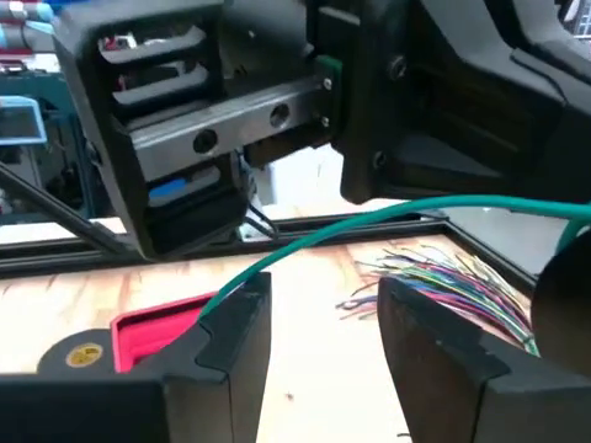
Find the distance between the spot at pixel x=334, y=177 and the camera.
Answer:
1.96 metres from the camera.
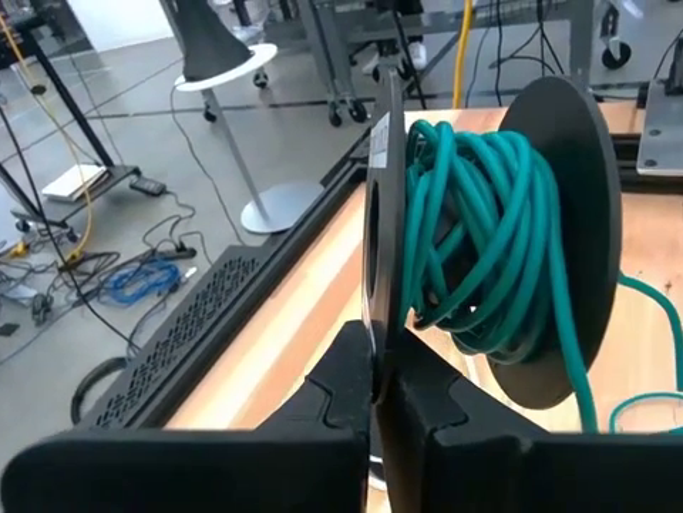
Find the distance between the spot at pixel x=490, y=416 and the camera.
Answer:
0.06 metres from the camera.
